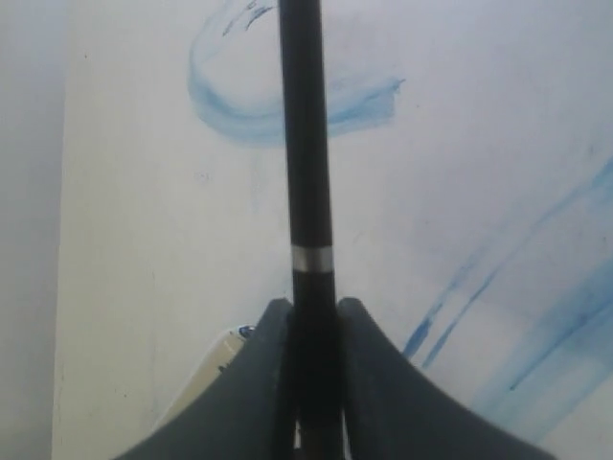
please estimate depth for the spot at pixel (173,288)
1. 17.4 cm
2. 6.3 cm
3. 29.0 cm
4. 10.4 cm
3.
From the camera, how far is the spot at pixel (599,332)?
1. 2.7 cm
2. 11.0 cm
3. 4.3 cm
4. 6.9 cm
2.
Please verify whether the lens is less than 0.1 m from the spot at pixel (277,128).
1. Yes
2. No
2.
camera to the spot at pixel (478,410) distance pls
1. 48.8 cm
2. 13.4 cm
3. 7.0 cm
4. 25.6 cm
2.
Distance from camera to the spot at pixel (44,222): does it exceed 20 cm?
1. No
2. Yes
2.
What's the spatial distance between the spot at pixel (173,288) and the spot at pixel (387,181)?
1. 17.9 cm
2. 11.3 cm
1.
